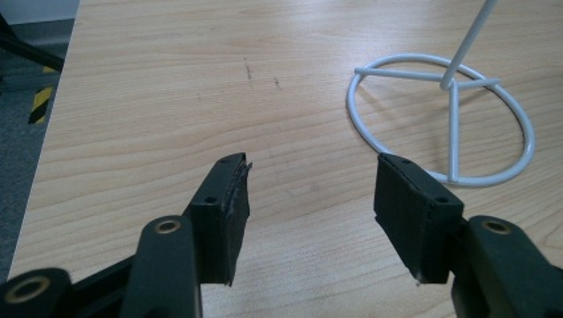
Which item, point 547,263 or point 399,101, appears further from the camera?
point 399,101

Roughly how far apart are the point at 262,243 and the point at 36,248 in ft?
0.393

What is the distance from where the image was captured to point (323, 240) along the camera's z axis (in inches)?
6.32

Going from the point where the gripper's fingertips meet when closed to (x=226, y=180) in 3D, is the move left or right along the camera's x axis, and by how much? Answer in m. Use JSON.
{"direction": "left", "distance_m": 0.025}

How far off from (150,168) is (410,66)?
0.230m

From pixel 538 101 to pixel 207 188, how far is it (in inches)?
11.26

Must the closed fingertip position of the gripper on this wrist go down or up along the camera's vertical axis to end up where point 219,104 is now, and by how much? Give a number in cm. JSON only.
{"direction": "up", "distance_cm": 5.0}

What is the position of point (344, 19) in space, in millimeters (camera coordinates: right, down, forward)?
(66, -147, 301)

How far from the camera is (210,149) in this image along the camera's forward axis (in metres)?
0.195

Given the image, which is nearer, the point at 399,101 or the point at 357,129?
the point at 357,129

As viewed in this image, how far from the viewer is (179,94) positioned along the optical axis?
0.738ft

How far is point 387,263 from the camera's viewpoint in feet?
0.506

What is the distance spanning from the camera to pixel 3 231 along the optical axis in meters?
0.763

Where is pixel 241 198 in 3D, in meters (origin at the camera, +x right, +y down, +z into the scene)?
(-0.013, 0.012, 0.091)

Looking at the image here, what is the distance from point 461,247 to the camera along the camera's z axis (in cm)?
6.8

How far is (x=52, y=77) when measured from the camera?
1098 mm

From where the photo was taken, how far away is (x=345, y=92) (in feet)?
0.764

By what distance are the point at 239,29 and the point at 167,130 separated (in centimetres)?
13.8

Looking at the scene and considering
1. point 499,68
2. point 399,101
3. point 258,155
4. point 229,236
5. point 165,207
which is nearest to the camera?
point 229,236

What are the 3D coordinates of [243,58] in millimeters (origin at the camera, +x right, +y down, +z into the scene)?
(-34, -89, 254)

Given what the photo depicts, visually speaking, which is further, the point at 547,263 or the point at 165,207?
the point at 165,207

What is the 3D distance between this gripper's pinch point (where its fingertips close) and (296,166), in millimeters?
76

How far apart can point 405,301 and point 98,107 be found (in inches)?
9.34

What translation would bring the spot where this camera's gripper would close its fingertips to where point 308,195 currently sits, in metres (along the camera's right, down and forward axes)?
(0.007, 0.015, 0.063)

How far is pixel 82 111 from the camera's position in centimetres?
21.1

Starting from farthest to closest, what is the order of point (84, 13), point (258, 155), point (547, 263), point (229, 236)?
1. point (84, 13)
2. point (258, 155)
3. point (229, 236)
4. point (547, 263)

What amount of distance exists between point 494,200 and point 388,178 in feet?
0.436
